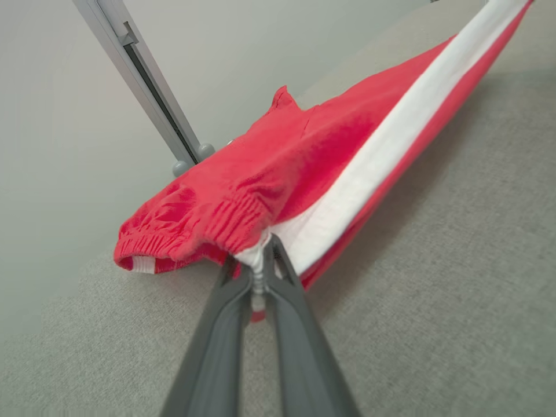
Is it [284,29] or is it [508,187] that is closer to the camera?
[508,187]

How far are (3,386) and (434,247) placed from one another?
0.331m

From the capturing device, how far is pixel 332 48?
0.773 m

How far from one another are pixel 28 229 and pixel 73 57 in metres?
0.306

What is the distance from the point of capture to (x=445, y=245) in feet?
0.551

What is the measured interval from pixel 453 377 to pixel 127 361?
0.186 m

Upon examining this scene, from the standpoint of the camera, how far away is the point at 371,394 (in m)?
0.127

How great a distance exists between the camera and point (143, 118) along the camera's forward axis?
541mm

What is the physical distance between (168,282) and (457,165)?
22.8 cm

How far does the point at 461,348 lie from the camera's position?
132 millimetres

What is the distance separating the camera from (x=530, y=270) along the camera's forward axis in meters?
0.147

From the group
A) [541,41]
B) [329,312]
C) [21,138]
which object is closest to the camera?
[329,312]

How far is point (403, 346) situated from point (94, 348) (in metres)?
0.204

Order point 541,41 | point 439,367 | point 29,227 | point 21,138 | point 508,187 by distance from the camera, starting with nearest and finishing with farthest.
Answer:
point 439,367, point 508,187, point 541,41, point 21,138, point 29,227

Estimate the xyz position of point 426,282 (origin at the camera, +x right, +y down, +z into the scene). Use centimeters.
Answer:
(8.1, 4.1, 15.6)

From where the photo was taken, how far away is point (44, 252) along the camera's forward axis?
0.506m

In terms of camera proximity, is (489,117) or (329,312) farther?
(489,117)

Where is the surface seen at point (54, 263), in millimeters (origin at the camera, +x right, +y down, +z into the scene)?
(-439, 107, 524)

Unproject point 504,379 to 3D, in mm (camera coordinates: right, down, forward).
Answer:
(99, 74, 121)

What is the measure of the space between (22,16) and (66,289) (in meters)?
0.403

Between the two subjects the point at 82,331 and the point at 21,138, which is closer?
the point at 82,331

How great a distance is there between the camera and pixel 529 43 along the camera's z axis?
295mm

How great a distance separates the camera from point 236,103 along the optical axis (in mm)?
659
